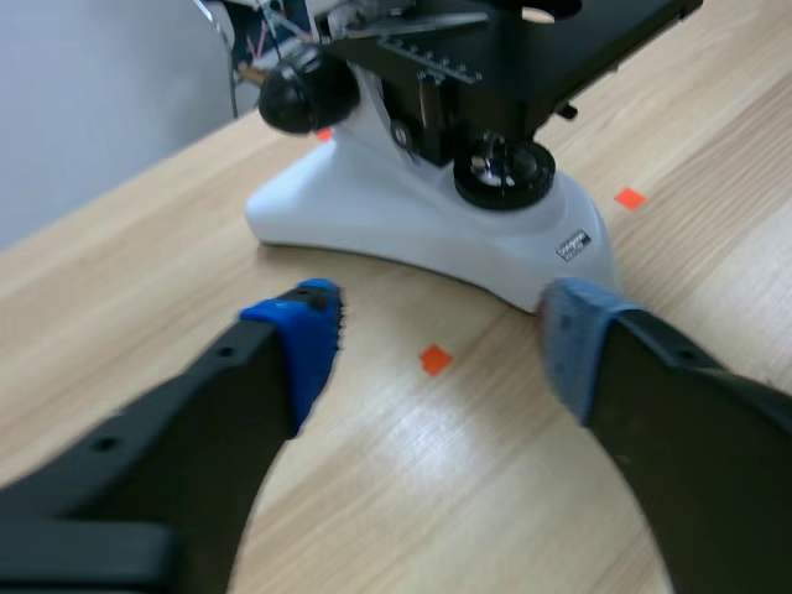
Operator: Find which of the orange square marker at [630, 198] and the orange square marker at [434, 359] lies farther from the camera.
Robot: The orange square marker at [630, 198].
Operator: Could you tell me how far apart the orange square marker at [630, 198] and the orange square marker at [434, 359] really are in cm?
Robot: 21.5 cm.
